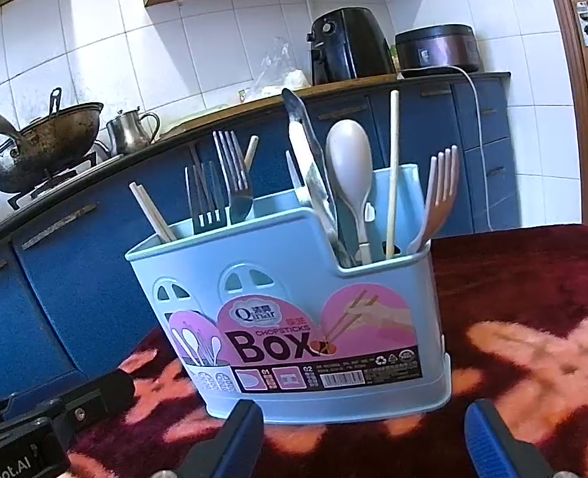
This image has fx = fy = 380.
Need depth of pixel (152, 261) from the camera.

It's roughly 229 mm from the lens.

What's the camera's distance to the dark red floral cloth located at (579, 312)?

Depth: 231 mm.

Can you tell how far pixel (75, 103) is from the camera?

The depth is 972 mm.

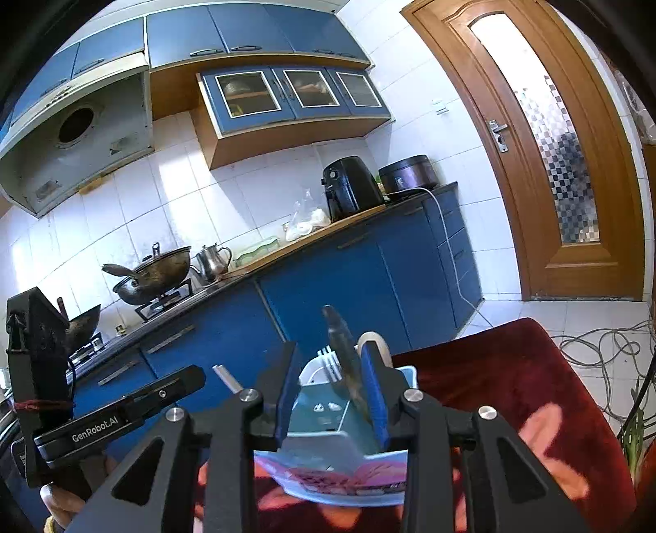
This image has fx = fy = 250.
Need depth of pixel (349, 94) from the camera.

It's roughly 1131 mm from the lens.

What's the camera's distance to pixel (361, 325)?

Depth: 876 mm.

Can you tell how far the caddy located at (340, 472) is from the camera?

The depth is 170 mm.

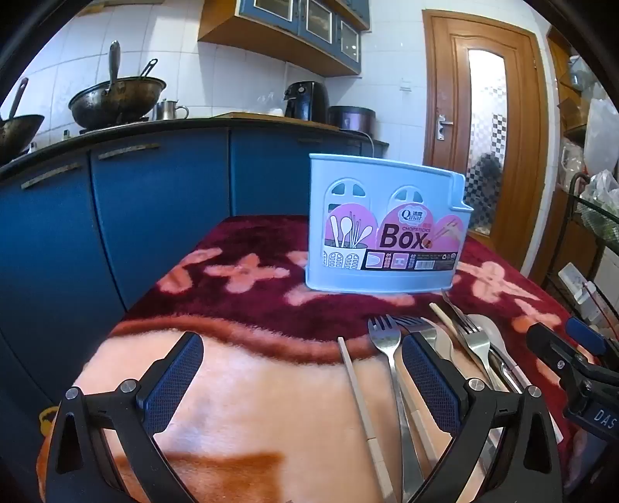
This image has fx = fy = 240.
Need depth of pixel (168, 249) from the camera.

It's roughly 540 mm from the lens.

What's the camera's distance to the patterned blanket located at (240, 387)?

Depth: 134 mm.

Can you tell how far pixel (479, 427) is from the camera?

The depth is 41 mm.

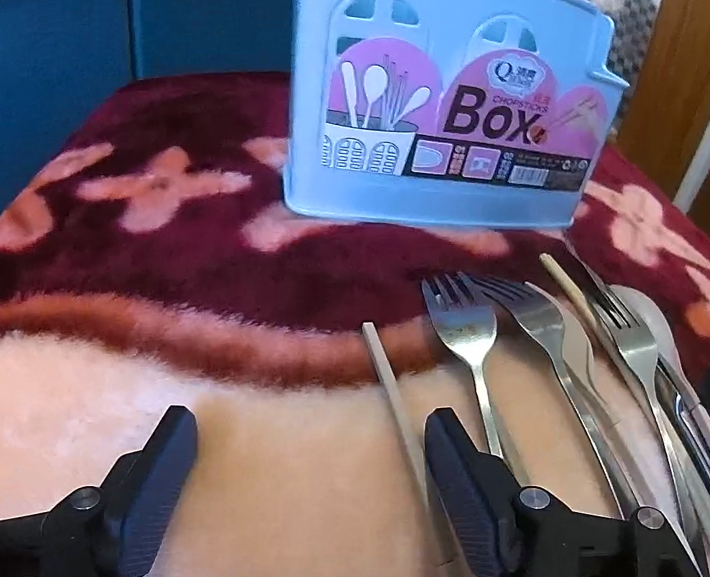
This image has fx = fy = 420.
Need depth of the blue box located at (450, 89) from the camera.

It's roughly 175 mm from the lens.

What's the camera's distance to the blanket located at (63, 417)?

Depth: 104 mm.

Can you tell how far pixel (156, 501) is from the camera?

The depth is 78 mm.

